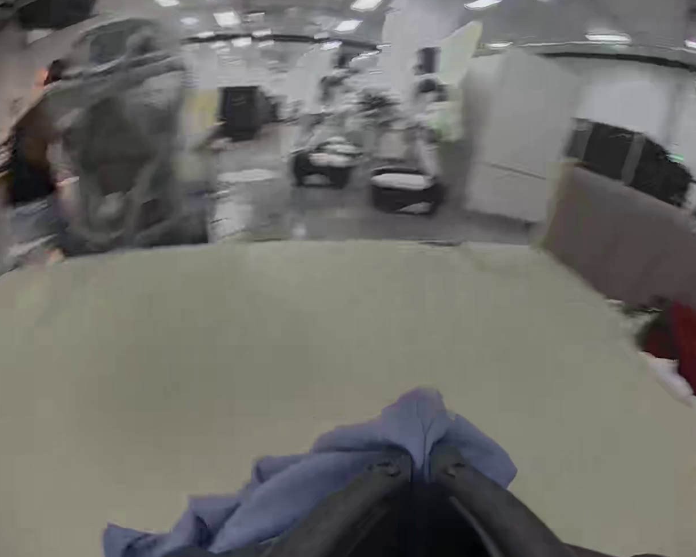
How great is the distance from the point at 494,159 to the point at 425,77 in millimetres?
1032

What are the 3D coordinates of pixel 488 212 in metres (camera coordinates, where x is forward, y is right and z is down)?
(3.087, 1.408, -0.709)

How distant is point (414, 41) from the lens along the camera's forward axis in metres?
4.555

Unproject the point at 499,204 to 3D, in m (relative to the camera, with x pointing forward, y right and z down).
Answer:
(3.049, 1.524, -0.799)

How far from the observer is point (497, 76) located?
7.859 ft

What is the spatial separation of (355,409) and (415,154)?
280.1 cm

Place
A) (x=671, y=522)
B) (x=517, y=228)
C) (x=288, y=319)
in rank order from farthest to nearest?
(x=517, y=228), (x=288, y=319), (x=671, y=522)

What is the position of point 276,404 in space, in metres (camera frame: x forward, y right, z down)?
(0.452, -0.111, 0.180)

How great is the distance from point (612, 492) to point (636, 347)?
43.7cm

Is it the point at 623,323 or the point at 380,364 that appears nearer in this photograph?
the point at 380,364

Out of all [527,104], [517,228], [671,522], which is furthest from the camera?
[517,228]

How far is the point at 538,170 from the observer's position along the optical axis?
2.861 metres

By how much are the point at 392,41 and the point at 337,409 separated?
233.33 inches

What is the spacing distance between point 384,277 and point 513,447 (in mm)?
531

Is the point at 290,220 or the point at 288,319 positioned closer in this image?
the point at 288,319

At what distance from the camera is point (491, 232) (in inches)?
121.70

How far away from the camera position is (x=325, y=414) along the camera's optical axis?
0.440 m

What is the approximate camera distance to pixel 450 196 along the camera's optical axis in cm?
315.9

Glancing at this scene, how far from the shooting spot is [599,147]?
299.2cm

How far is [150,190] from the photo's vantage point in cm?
97.0

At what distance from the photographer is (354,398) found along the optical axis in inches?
18.50

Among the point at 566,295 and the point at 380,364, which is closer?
the point at 380,364

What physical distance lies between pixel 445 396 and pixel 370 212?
2.813 m
